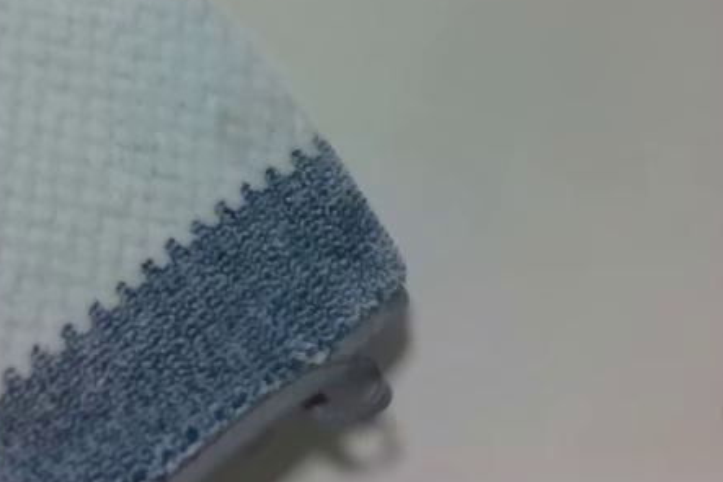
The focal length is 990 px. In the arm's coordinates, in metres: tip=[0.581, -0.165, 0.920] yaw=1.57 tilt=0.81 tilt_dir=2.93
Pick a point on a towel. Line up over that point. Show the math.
Towel: pixel (43, 170)
Going straight down, the gripper lands at: (186, 443)
Gap right in the image ≈ -0.040 m
Gap up in the image ≈ 0.066 m
Image right, in the arm's axes = (cos(yaw), sin(yaw)) = (cos(1.57), sin(1.57)) = (0.001, 1.000)
Image up, in the arm's axes = (-sin(yaw), cos(yaw)) = (-1.000, 0.001)
Move = gap right × image right + gap up × image up = -0.040 × (0.001, 1.000) + 0.066 × (-1.000, 0.001) = (-0.066, -0.040) m
Goal = tip + move = (0.581, -0.165) + (-0.066, -0.040) = (0.515, -0.205) m
Distance to move = √((-0.066)² + (-0.040)²) = 0.077 m
Already lined up (within 0.02 m)? 0.077 ≥ 0.02, so no
